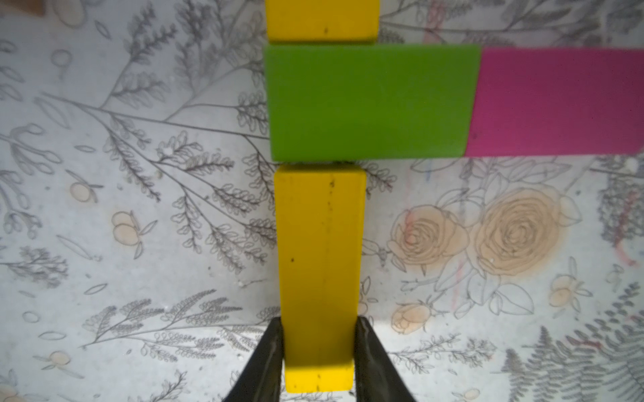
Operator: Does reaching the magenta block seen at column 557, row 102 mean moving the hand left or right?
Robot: right
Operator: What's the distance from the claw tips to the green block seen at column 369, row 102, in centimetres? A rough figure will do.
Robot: 8 cm
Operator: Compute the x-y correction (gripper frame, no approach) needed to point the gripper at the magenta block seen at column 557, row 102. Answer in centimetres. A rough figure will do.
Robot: right 7 cm; up 8 cm
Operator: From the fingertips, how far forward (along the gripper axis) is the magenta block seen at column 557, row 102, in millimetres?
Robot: 12 mm
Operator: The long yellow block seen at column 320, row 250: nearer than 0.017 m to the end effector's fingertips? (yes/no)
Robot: no
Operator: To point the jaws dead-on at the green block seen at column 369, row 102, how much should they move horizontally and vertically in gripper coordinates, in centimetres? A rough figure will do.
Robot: right 1 cm; up 8 cm
